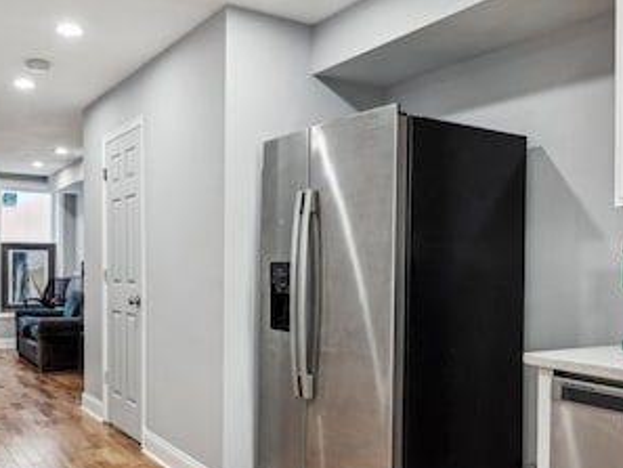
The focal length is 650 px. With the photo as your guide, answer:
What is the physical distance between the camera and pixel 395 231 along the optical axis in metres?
2.57

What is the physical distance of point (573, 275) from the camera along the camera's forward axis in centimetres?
295

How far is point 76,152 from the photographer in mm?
7651

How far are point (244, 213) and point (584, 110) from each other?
1624mm

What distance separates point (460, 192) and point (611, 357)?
92 centimetres

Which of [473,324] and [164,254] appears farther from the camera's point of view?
[164,254]

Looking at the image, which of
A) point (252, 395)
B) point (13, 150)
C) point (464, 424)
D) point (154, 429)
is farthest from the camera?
point (13, 150)

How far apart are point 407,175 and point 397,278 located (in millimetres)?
404

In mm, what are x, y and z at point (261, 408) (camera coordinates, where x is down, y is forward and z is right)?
(892, 3300, -269)

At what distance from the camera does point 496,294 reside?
2949 mm

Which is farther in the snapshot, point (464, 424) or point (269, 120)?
point (269, 120)

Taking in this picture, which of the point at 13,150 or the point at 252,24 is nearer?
the point at 252,24

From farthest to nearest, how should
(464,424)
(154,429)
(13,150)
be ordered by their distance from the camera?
1. (13,150)
2. (154,429)
3. (464,424)

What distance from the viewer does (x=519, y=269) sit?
3070 mm

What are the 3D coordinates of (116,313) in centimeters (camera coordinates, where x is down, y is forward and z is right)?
(59, 461, -144)

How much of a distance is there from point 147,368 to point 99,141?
1.99 meters

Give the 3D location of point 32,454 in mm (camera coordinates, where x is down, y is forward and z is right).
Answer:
(1410, 3954, -1790)

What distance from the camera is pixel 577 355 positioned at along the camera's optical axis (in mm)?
2182

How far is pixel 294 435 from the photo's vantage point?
303 cm

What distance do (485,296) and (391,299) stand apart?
54 centimetres

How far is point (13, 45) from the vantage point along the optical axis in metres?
3.87

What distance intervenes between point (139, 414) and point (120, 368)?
471 millimetres

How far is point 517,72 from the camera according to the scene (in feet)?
10.5
